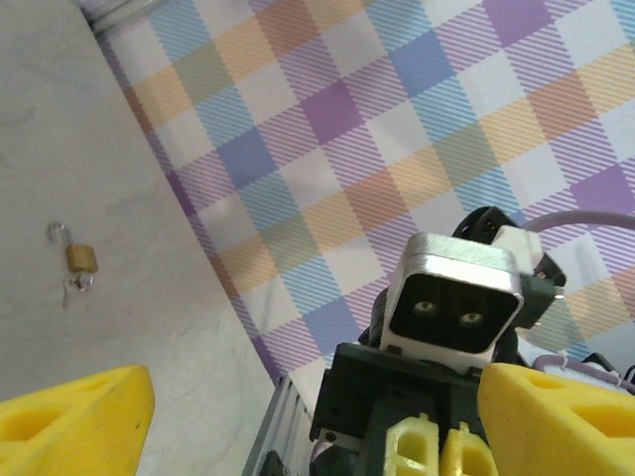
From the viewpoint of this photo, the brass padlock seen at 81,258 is 13.9 inches away.
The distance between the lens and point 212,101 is 28.2 inches.
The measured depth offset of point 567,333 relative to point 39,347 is 16.5 inches.
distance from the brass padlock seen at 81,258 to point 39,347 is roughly 3.8 inches
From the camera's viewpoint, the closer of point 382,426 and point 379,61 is point 382,426.
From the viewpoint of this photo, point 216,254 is 29.1 inches away.
